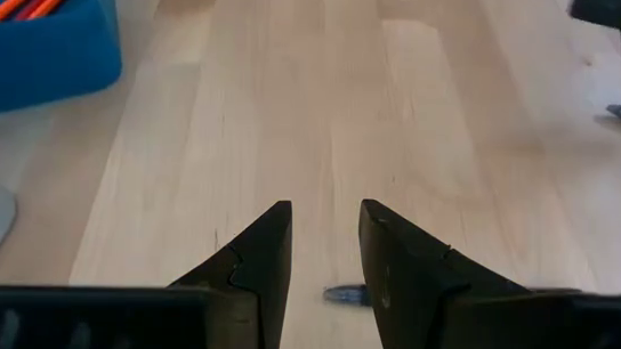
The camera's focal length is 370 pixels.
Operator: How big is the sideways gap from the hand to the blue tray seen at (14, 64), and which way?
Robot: Just about 17.8 centimetres left.
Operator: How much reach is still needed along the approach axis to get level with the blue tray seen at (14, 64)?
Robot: Estimated 12.7 centimetres.
